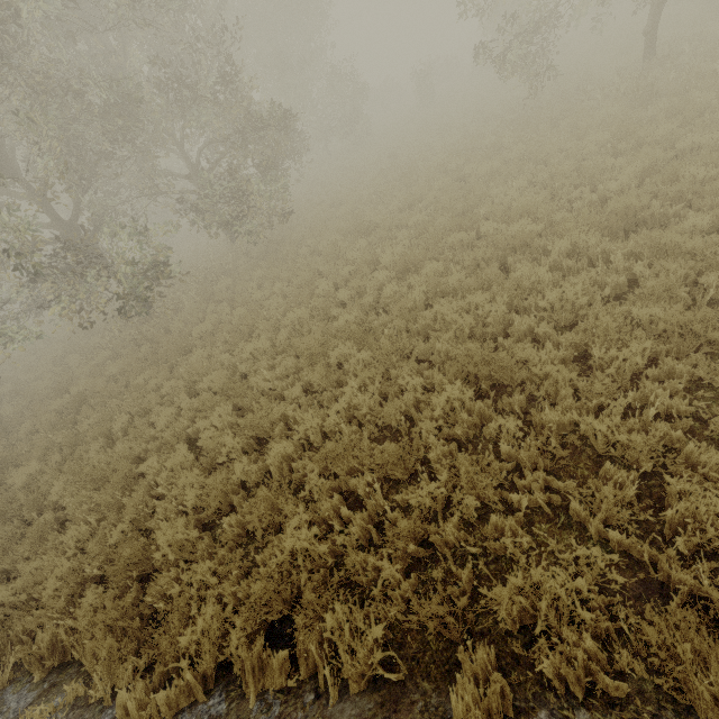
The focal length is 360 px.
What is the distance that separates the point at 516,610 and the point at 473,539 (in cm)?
77

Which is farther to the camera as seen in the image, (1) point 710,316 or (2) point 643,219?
(2) point 643,219

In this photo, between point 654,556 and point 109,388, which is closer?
point 654,556

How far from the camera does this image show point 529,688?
2.90m

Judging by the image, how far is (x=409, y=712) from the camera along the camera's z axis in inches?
116

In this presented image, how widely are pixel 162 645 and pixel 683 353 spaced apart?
7.05 metres

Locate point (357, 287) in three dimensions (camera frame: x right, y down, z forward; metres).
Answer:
(-0.04, -1.82, 9.02)

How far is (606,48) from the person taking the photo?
56.7 ft

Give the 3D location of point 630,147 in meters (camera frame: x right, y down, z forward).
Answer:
(6.52, -5.09, 8.63)

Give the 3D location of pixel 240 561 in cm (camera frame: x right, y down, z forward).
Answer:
(-155, 263, 469)

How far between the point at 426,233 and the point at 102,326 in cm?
1643

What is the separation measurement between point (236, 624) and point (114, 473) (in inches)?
188

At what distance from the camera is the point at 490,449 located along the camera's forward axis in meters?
4.61

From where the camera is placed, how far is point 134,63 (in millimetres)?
11906

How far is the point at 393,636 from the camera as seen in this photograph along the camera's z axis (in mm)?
3615

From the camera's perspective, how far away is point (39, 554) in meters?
6.74

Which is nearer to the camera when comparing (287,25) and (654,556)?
(654,556)

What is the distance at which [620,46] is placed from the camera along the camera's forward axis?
16281 mm

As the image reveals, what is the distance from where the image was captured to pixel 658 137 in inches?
324

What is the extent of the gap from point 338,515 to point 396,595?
4.53 ft

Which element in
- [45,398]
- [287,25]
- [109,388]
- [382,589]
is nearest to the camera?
[382,589]

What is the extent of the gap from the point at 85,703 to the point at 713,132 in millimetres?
14348

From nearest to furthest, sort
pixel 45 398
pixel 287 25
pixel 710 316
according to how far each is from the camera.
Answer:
pixel 710 316, pixel 45 398, pixel 287 25
